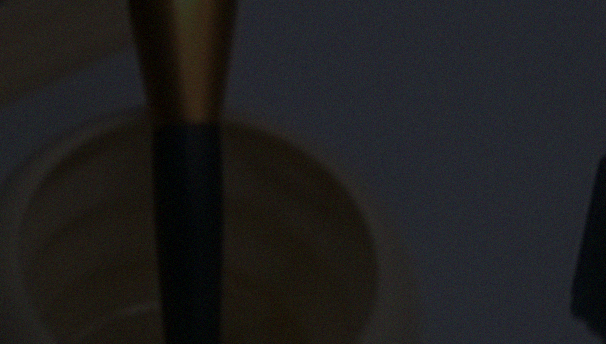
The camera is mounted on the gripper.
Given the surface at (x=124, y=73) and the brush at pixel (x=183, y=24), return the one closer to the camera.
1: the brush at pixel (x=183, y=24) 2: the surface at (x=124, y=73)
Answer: 1
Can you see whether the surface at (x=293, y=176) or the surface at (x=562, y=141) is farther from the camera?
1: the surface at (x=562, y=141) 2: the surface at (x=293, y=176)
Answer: 1
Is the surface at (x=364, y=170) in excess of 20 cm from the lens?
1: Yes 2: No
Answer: 1
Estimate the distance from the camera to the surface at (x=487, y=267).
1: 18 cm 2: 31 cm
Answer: 2
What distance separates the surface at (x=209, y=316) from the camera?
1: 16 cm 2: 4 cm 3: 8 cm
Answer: 1
